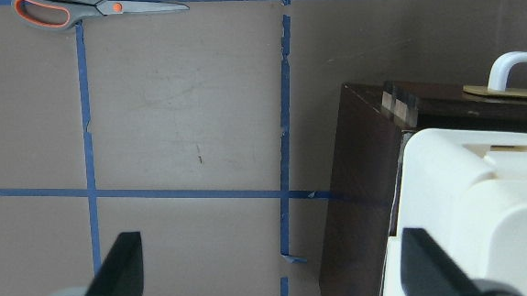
Would the hand remain short of the scissors following a 9 inches forward move along its axis? Yes
How much should the hand move up or down, in its own frame, to line up with the scissors? I need it in inches. 4.7 inches up
left or right to line up w/ the scissors? Left
